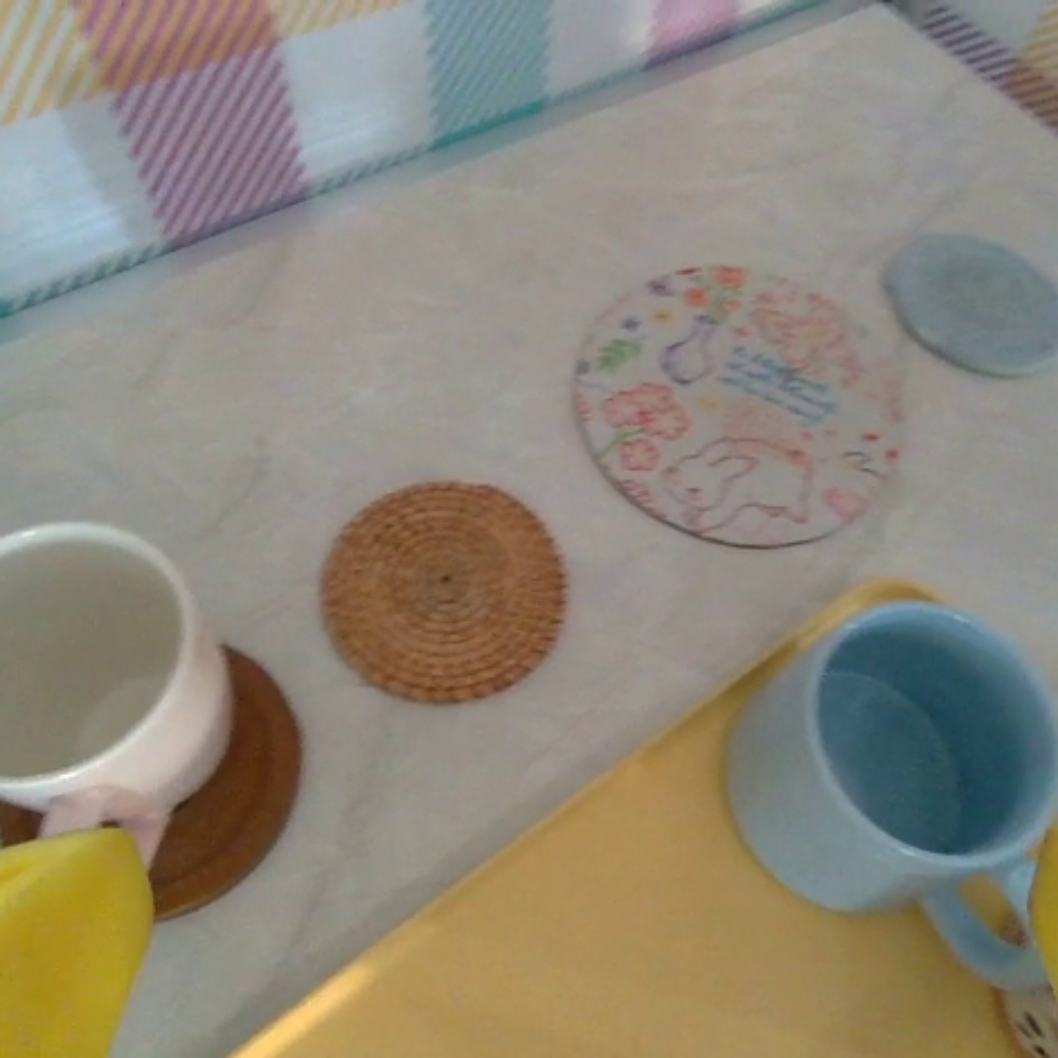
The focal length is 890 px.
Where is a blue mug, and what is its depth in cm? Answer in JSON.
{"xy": [897, 766], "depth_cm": 36.8}
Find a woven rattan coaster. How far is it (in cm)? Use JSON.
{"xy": [442, 590], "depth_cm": 39.0}
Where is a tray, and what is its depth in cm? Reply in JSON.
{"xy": [622, 946], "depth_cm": 32.9}
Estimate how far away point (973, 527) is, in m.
0.44
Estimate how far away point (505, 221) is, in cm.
51.1
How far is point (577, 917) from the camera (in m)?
0.33
